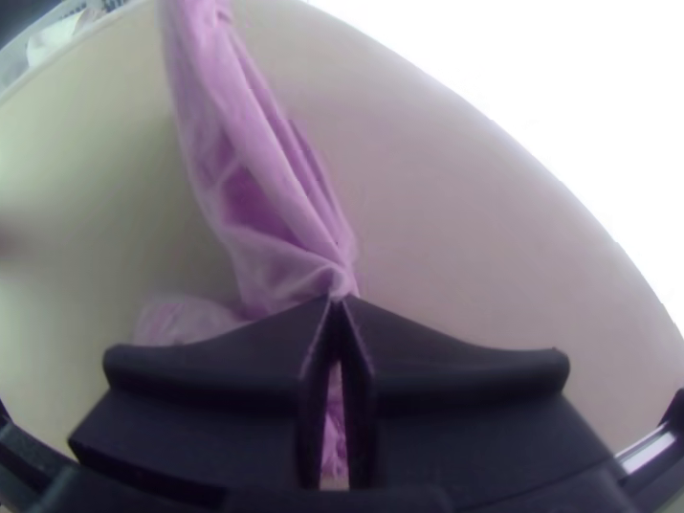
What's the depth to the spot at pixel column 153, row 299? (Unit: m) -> Close to 0.255 m.
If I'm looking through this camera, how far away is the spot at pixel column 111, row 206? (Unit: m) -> Roughly 0.277 m from the viewpoint.
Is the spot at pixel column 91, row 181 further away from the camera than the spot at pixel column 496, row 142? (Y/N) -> N
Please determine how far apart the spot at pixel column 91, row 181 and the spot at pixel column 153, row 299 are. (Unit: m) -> 0.166 m or so.
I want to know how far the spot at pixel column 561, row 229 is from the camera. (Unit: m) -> Estimated at 0.331 m.
